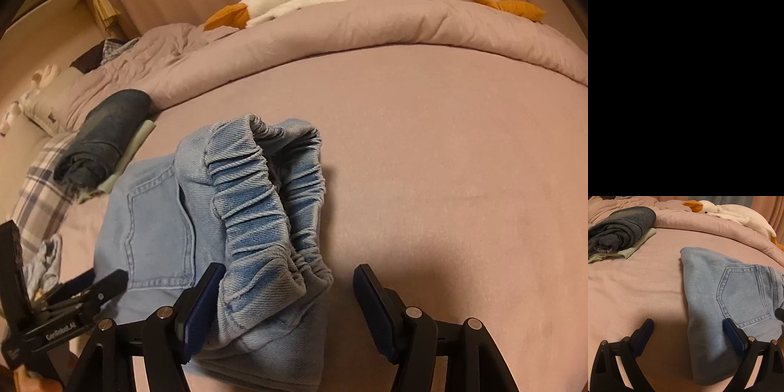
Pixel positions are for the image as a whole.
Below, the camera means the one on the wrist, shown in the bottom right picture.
viewer distance to pixel (642, 252): 19 cm
lens-to-pixel (703, 328) distance: 8 cm
camera-nearest of the pale green garment at (628, 251) and the pink bed sheet at (629, 294): The pink bed sheet
the rolled pink duvet at (719, 227) depth (from camera): 27 cm
pixel (703, 264) camera depth: 12 cm
camera range to pixel (724, 265): 12 cm
camera-to-pixel (718, 301) distance: 11 cm
